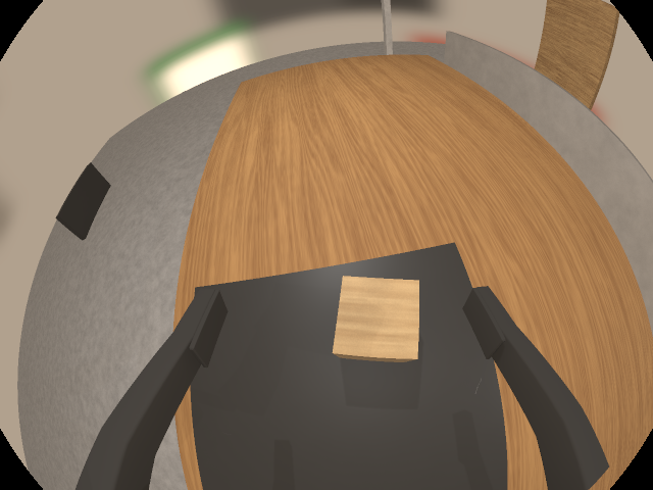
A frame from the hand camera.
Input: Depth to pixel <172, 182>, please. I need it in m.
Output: I'd say 1.436 m.
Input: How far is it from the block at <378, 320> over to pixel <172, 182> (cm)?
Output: The distance is about 183.0 cm.
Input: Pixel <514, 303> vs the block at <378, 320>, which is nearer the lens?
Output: That would be the block at <378, 320>.
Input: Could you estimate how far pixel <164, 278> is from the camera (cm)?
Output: Roughly 99.9 cm.
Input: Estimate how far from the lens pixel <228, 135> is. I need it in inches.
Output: I'd say 15.0 in.
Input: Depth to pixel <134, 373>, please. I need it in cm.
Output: Somewhere near 74.2 cm.
